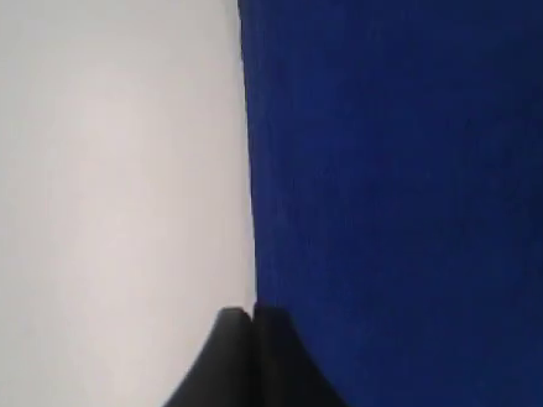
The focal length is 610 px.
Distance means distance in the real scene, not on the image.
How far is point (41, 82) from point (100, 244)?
0.063 metres

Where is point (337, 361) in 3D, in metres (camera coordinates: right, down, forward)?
(0.023, 0.055, 0.214)

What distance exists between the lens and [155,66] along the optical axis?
0.217 m

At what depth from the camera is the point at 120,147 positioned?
0.718ft

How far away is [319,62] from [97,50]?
8.1 centimetres

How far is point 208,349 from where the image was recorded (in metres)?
0.097

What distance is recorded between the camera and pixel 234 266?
0.720ft

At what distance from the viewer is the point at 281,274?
0.698 ft

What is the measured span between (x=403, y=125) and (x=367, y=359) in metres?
0.081

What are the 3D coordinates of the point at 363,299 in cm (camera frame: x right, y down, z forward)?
(3.1, 3.3, 21.2)

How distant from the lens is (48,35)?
0.218 metres

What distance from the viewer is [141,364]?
222 mm

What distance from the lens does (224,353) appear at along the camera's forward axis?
9.6 cm

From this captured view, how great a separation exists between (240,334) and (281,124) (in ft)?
0.382

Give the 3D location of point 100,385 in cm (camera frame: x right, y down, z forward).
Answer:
(-6.3, 6.7, 22.3)

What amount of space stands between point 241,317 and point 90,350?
13.3 centimetres

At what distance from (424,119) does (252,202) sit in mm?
65

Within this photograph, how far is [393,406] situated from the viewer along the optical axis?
215 mm
